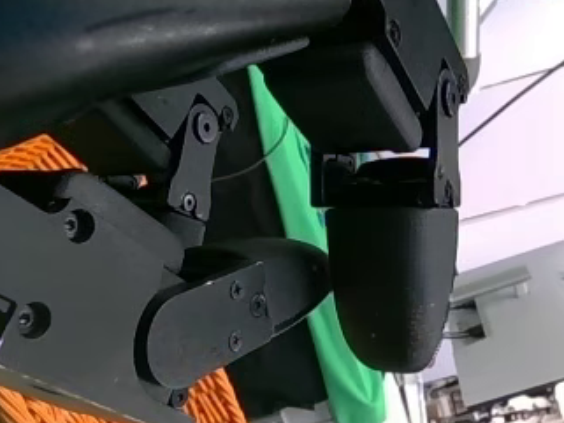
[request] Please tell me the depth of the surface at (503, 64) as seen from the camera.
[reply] 188.7 cm.
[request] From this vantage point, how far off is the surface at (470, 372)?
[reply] Depth: 132.7 cm.
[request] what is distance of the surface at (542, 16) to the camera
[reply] That's 182.9 cm.
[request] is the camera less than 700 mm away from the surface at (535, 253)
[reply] no
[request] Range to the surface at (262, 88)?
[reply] Its depth is about 84.6 cm.
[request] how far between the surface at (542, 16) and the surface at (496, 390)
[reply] Looks like 109.7 cm.
